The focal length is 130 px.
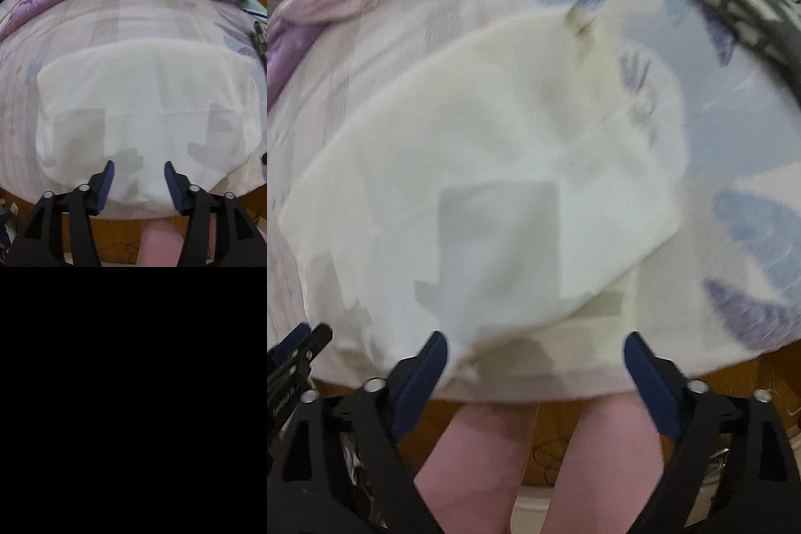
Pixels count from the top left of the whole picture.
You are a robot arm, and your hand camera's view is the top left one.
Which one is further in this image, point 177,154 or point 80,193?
point 177,154

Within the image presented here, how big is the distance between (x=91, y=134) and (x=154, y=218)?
0.184 meters

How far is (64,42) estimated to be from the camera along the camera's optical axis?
195 mm

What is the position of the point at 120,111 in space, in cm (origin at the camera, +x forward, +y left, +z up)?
(19.2, 2.1, 3.3)

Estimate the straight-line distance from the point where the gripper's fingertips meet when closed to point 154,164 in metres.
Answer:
0.058

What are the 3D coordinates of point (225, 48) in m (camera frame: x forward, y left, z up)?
(0.195, -0.227, 0.215)

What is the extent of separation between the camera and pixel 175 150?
184 millimetres

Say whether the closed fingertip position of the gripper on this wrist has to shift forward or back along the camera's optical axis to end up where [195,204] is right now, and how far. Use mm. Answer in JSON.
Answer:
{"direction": "back", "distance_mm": 75}

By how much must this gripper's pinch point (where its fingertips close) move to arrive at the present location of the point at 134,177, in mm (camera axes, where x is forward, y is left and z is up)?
(51, 5, -33)

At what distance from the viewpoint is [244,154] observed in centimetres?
18.0

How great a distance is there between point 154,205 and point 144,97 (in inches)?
6.91

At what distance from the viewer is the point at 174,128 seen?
0.604 ft

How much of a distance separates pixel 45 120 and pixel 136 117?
6.55 inches

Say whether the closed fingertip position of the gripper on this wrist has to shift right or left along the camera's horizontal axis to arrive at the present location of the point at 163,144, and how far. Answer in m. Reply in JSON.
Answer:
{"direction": "right", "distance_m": 0.038}

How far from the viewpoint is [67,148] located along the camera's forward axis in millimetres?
184

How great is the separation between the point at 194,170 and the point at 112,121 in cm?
15.2

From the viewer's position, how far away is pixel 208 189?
17.5cm

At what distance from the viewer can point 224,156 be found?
18.1 centimetres

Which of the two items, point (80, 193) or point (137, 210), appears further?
point (137, 210)

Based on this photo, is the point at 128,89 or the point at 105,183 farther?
the point at 128,89

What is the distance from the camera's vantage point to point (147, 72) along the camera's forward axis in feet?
0.611

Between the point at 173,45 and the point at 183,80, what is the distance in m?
0.078

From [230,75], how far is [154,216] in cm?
32.9

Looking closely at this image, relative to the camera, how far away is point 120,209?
0.185m

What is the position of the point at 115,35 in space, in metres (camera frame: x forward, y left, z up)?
(0.193, 0.040, 0.197)
